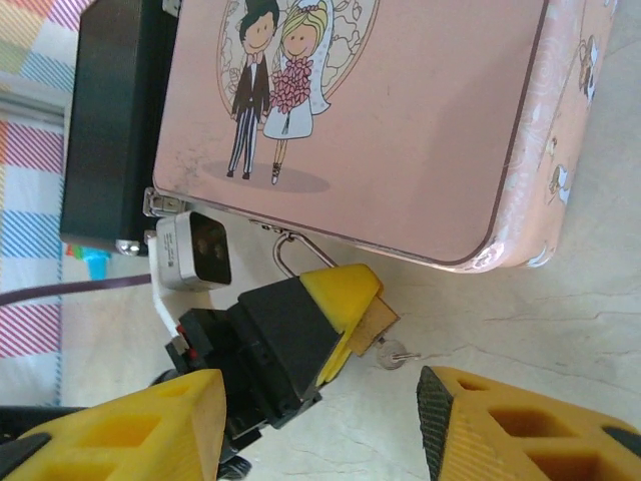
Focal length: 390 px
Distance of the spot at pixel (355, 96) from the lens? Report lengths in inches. around 6.4 in
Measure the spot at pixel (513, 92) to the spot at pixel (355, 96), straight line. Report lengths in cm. around 6.3 cm
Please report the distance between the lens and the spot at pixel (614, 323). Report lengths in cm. around 16.8 cm
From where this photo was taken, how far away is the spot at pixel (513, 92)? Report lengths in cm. around 12.1 cm
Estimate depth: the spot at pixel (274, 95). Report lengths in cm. around 19.8 cm
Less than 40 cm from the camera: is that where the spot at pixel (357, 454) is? yes
